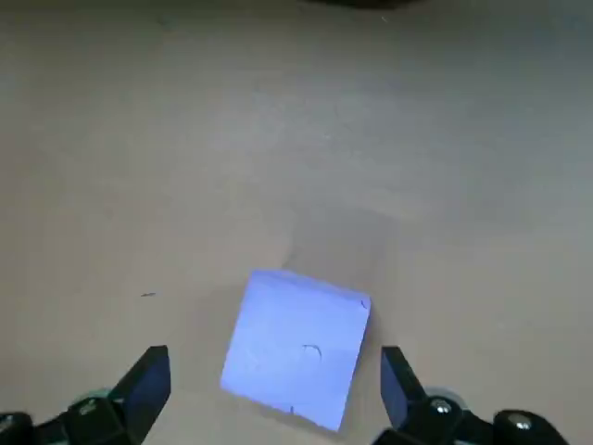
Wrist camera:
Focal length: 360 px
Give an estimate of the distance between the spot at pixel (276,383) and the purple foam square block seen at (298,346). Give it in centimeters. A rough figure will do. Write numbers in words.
Two centimetres.
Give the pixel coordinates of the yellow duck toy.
Not visible.
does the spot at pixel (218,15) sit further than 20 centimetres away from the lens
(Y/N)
Y.
